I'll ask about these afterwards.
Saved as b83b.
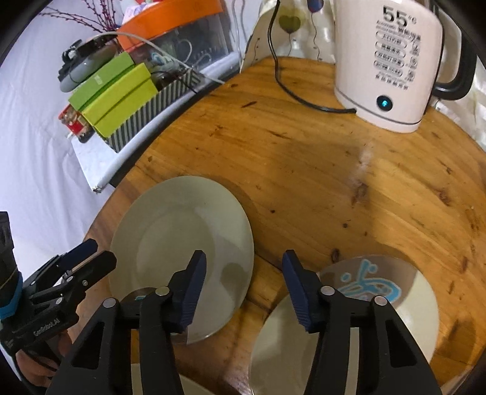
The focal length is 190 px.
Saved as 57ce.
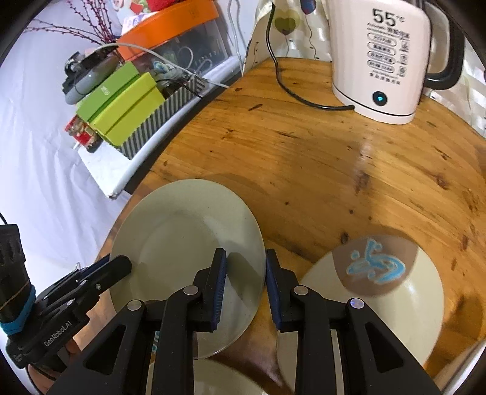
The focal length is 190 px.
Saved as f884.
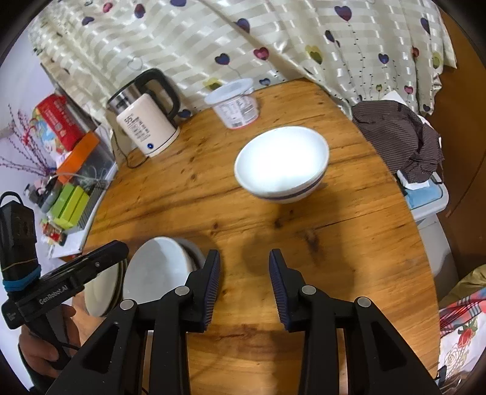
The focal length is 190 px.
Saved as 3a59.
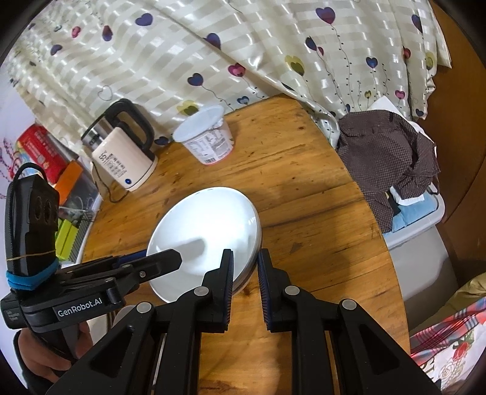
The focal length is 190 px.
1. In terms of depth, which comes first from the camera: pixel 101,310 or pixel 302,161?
pixel 101,310
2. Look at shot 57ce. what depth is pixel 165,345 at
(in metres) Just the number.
0.044
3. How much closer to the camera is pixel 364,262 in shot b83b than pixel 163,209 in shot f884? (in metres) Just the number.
0.238
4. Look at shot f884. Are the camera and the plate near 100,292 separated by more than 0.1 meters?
Yes
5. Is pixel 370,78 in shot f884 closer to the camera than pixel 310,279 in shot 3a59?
No
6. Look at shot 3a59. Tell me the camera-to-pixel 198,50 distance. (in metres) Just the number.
0.376
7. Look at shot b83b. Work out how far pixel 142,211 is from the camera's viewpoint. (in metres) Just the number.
0.168
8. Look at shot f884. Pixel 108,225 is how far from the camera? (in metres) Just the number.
0.414
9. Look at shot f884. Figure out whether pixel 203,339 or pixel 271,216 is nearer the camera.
pixel 203,339
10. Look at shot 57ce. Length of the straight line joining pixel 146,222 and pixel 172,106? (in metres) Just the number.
0.267
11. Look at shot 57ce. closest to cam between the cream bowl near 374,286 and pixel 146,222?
cream bowl near 374,286
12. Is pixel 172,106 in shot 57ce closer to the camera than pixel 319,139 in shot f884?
No
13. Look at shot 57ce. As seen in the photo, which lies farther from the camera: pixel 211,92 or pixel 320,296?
pixel 211,92
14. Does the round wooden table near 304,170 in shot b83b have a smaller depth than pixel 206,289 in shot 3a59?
No
